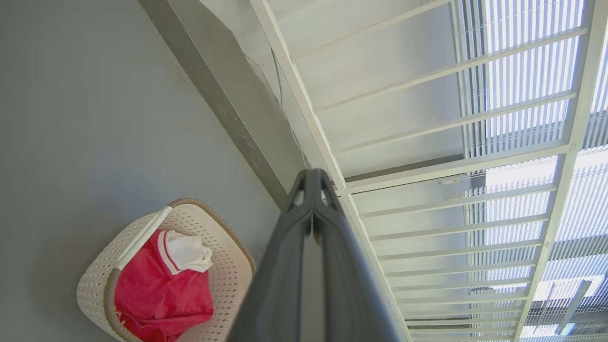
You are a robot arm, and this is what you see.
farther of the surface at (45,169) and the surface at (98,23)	the surface at (98,23)
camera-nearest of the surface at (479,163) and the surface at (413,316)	the surface at (479,163)
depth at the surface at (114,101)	18.4 in
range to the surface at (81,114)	16.1 in
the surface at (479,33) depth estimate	27.5 in
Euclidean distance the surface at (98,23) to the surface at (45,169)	13.0 in
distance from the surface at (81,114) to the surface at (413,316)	78.2 in
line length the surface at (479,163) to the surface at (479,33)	17.8 in
